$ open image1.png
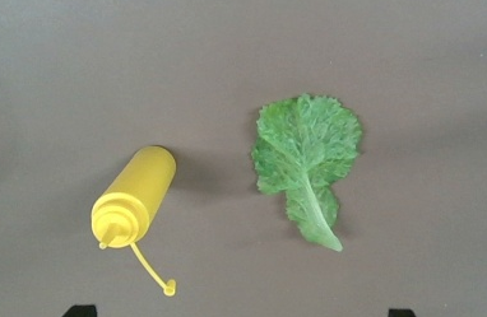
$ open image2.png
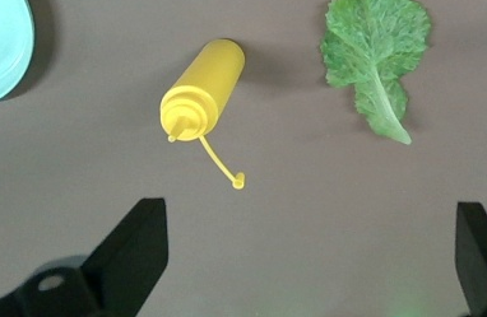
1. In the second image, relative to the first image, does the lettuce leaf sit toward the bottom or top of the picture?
top
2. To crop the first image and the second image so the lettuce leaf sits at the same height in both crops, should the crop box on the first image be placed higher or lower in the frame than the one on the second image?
lower
